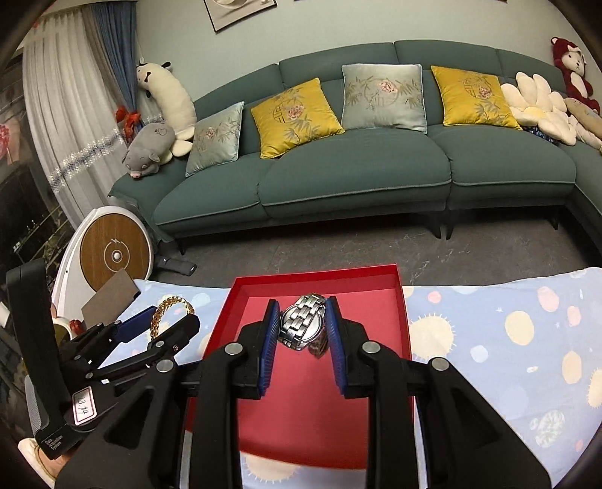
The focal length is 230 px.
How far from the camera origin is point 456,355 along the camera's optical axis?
20.1cm

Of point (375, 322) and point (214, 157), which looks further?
point (214, 157)

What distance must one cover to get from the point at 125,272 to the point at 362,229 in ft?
3.169

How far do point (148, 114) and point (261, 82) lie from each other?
1079 mm

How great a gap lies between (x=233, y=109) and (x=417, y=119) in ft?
3.308

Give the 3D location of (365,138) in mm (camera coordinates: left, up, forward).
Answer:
(-266, 439, 864)

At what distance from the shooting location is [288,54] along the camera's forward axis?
3.603ft

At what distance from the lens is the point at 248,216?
3.032 ft

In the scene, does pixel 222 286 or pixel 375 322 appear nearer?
pixel 375 322

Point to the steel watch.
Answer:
(303, 325)

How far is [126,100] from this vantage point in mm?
1099

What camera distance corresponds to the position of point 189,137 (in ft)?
4.340

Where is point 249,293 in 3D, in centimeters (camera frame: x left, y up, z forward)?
(8.5, -8.2, 36.7)

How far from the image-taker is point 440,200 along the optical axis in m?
0.714

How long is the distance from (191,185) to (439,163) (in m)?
1.129

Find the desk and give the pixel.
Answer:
(508, 338)

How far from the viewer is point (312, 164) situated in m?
0.827

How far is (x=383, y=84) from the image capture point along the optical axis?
839 millimetres

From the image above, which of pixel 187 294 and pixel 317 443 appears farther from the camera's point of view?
pixel 187 294
